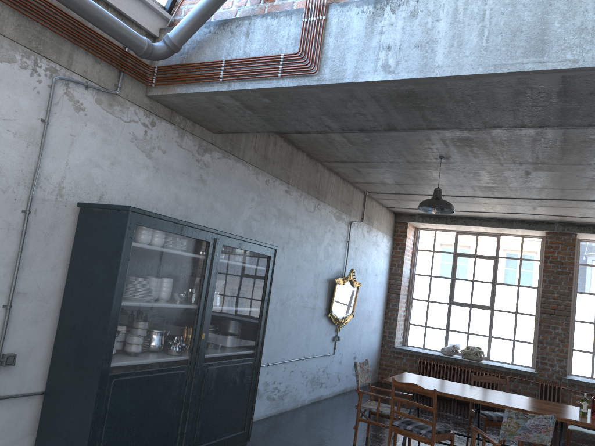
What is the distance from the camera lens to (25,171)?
3.79m

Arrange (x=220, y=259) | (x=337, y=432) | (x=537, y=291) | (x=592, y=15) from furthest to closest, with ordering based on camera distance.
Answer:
1. (x=537, y=291)
2. (x=337, y=432)
3. (x=220, y=259)
4. (x=592, y=15)

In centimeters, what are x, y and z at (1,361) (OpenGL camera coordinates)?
(-212, -99, -369)

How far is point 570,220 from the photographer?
10235mm

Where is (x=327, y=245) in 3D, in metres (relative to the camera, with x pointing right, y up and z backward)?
(0.51, -0.38, -8.74)

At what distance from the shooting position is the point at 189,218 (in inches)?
216

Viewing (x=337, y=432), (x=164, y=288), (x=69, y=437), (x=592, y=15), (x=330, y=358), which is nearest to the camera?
(x=592, y=15)

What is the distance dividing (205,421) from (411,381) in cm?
271

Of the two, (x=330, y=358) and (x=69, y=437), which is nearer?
(x=69, y=437)

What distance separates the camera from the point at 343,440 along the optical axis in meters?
6.63

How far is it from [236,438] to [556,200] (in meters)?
6.53

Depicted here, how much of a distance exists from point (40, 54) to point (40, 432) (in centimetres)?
286

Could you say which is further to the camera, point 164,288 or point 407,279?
point 407,279

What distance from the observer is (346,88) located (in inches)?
157

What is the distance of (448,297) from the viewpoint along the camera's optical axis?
39.7 ft

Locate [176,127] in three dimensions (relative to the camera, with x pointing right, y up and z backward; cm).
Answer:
(-122, 97, -521)

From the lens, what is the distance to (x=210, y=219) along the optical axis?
5809 millimetres

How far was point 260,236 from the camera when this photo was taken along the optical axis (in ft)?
22.3

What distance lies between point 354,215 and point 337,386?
321cm

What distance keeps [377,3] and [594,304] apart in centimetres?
951

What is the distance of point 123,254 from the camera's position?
12.8ft

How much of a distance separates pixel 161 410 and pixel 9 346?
1.34 m
